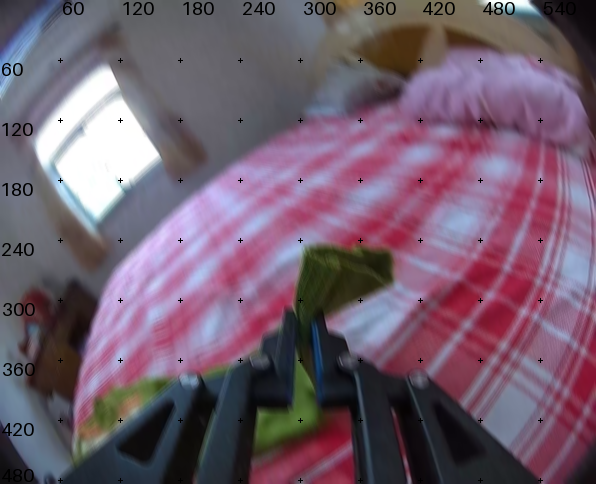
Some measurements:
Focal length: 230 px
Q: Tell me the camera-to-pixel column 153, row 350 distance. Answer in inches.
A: 14.0 inches
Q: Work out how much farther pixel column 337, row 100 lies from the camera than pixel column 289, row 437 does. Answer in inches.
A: 28.7 inches
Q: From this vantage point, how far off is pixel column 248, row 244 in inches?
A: 17.9 inches
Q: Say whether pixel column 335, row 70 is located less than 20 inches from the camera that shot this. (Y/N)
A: N
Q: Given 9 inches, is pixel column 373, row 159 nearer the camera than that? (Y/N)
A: N
